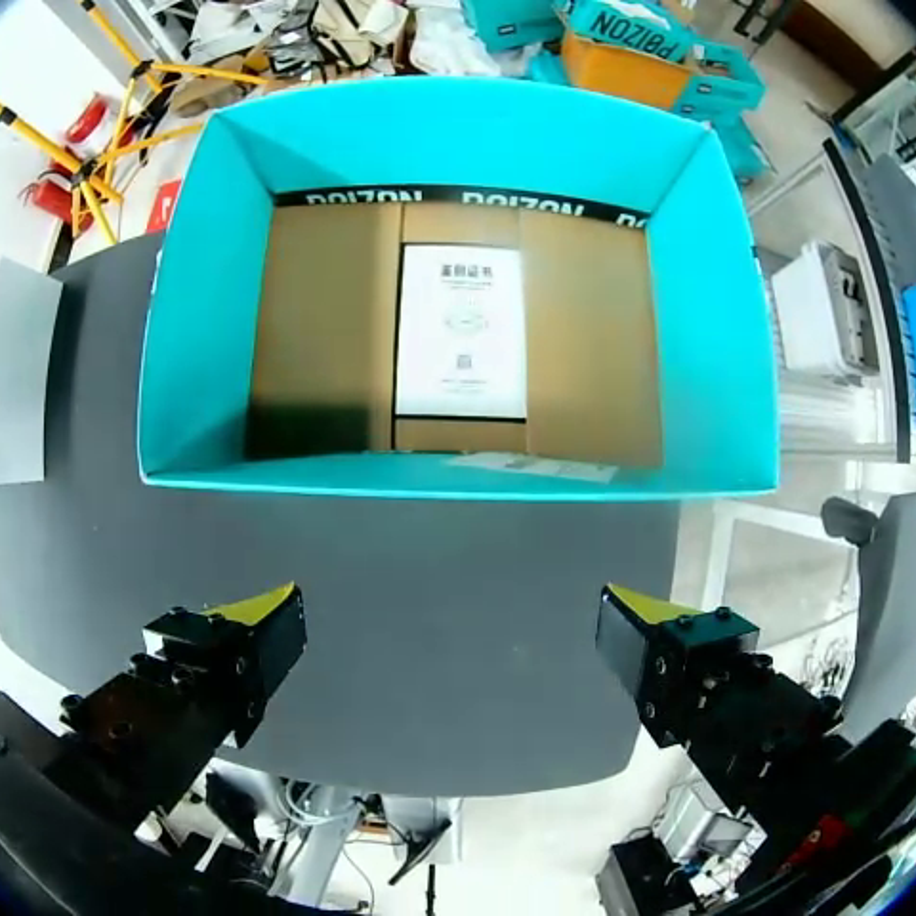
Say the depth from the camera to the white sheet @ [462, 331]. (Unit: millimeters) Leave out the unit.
347

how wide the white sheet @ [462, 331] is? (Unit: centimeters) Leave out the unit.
11.2

